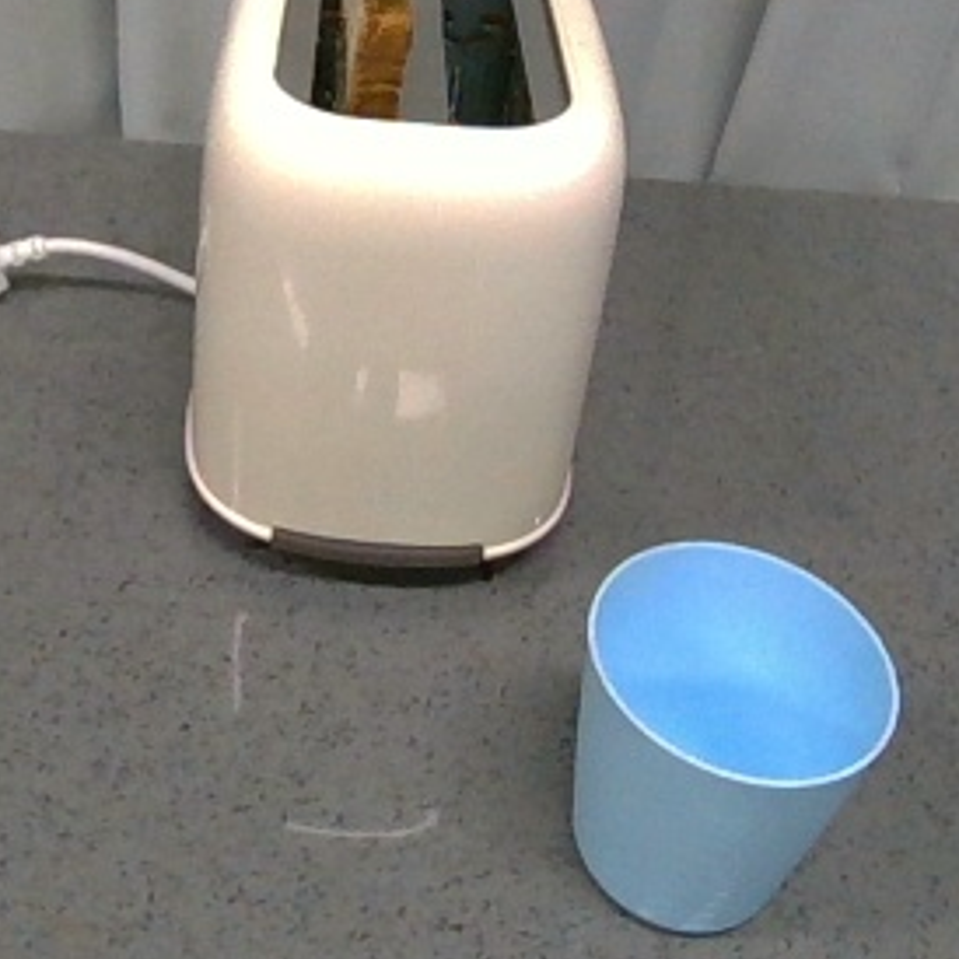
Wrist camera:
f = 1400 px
With the camera turning leftward, would whatever is at the centre of the current view leave the shot later or earlier than the blue cup?
1: earlier 2: later
2
Which half of the picture (left or right) would you mask so that the blue cup stays visible?
1: left 2: right
1
